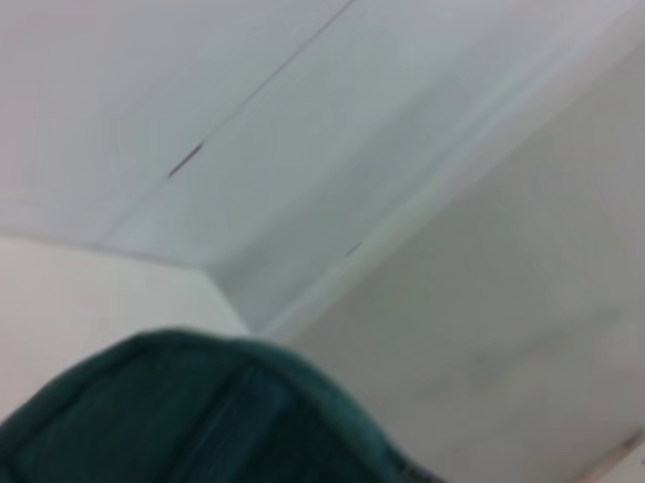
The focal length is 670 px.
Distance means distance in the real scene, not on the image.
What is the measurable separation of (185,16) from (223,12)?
33mm

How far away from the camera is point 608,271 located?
142.4cm

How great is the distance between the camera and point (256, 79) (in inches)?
22.73

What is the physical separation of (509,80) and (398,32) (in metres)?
0.415

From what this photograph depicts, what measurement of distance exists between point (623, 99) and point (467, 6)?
2.780 ft

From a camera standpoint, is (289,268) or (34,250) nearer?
(34,250)

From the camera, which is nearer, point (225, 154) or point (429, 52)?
point (225, 154)

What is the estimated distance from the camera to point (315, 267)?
1.185 m

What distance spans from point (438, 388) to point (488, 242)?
1.082 ft

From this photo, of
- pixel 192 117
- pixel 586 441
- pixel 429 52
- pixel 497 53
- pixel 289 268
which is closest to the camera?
pixel 192 117

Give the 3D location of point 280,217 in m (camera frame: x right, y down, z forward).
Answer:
(-0.055, -0.032, 0.888)

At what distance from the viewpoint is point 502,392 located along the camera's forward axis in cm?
143.6

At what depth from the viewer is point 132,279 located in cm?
66.0

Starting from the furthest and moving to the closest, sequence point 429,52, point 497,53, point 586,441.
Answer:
point 586,441 > point 497,53 > point 429,52

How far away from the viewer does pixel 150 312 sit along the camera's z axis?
2.108 feet

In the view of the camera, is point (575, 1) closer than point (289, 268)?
Yes

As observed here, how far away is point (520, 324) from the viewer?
4.722ft

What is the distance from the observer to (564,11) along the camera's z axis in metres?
0.944

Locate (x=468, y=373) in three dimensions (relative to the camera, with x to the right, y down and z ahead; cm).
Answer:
(30.8, 28.1, 144.3)

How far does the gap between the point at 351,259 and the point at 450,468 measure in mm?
509

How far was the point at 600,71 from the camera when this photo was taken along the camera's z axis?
137.0cm

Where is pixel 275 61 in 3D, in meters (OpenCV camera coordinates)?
(-0.040, -0.153, 0.574)

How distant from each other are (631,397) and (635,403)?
16mm
